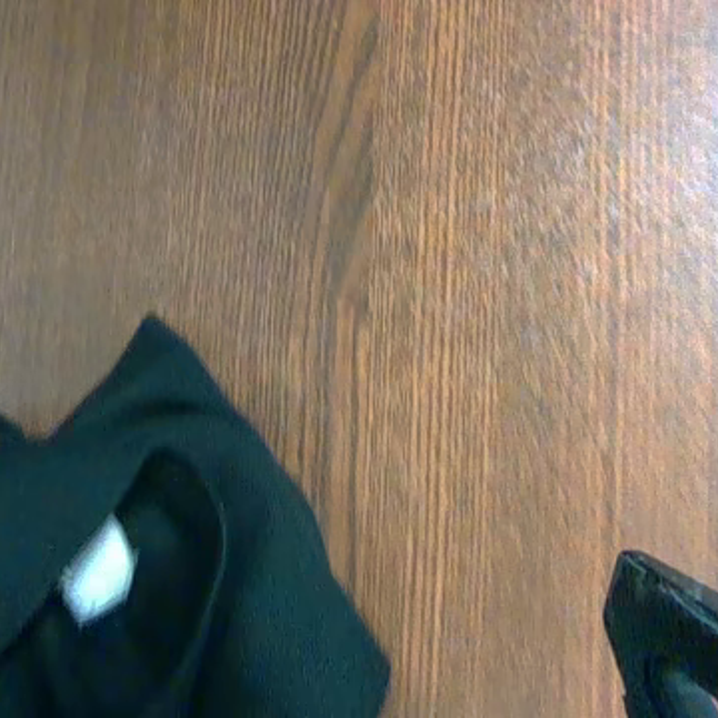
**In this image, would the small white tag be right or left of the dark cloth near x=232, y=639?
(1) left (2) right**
(1) left

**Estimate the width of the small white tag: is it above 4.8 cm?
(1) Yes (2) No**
(2) No

